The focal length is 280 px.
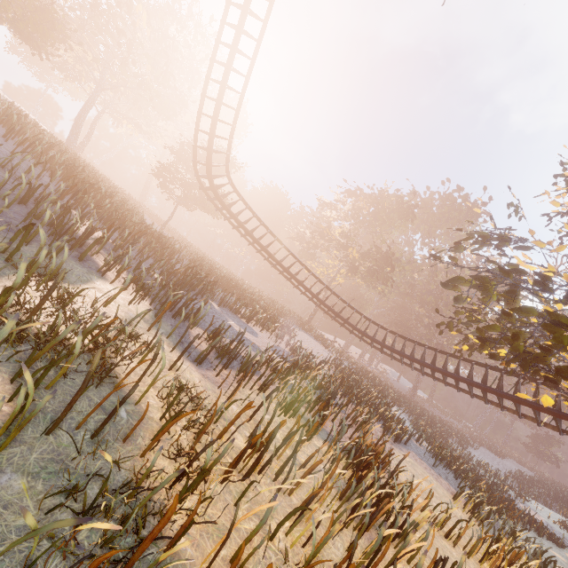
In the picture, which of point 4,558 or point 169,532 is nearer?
point 4,558

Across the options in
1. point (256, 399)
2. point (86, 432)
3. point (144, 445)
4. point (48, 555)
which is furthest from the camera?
point (256, 399)

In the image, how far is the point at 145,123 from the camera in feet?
134

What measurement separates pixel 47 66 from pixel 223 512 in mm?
73183

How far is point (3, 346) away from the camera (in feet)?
13.4

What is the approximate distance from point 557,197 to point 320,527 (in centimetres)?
2610

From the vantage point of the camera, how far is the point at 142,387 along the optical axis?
18.0 ft

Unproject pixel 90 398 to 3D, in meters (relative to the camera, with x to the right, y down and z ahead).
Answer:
(-3.01, 1.77, 4.41)

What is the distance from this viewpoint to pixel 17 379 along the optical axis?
3.83 m

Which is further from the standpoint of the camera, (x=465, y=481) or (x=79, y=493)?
(x=465, y=481)

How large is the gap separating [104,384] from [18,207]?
21.5 feet

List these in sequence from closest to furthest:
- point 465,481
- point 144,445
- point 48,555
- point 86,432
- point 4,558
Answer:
1. point 4,558
2. point 48,555
3. point 86,432
4. point 144,445
5. point 465,481

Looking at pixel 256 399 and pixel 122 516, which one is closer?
pixel 122 516

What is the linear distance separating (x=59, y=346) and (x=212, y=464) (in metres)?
3.27

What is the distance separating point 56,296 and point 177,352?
3078 millimetres

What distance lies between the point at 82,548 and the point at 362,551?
17.7ft

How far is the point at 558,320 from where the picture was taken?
8695mm

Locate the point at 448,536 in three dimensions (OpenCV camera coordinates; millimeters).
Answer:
(5249, 8050, 9055)

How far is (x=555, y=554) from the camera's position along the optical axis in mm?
17375

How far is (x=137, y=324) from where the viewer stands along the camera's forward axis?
7012 millimetres

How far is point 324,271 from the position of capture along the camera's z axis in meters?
51.5

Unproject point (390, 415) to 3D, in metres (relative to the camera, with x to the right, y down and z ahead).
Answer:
(6.97, 8.66, 18.67)

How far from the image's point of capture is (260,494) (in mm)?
5203
